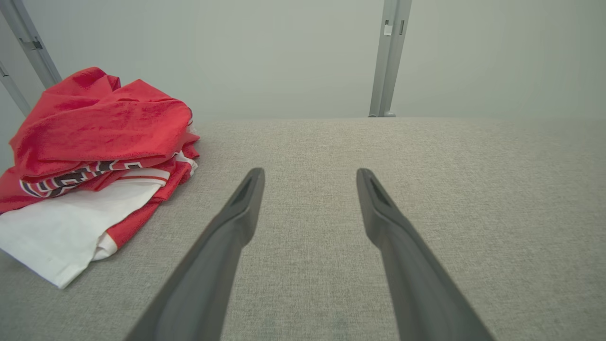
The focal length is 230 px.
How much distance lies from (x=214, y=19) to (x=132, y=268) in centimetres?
57.7

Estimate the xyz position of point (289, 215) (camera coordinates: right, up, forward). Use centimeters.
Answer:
(-1.2, -5.0, 22.3)

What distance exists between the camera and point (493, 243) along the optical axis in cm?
19.4

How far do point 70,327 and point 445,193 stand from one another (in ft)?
1.109

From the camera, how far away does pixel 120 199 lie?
0.218m

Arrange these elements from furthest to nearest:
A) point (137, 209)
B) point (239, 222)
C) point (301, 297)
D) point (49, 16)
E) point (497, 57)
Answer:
point (497, 57) → point (49, 16) → point (137, 209) → point (301, 297) → point (239, 222)

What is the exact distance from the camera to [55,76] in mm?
579

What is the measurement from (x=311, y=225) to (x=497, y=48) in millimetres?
785

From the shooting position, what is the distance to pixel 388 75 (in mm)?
669

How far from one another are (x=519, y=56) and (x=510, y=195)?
0.674 meters

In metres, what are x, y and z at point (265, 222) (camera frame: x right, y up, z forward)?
(-0.034, -0.055, 0.218)

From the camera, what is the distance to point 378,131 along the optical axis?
350 millimetres

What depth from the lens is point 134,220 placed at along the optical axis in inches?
8.33

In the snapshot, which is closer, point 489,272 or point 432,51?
point 489,272

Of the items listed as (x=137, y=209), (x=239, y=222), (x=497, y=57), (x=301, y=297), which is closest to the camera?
(x=239, y=222)

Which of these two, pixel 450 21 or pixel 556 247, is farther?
pixel 450 21

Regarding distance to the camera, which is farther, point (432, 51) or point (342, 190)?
point (432, 51)

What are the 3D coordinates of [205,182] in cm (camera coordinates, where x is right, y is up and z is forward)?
(-11.0, -2.2, 26.5)

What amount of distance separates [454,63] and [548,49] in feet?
0.922

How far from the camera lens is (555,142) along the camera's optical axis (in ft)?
1.063

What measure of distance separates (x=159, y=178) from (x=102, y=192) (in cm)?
5.5

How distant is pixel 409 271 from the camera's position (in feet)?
0.216

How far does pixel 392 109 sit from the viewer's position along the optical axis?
742mm
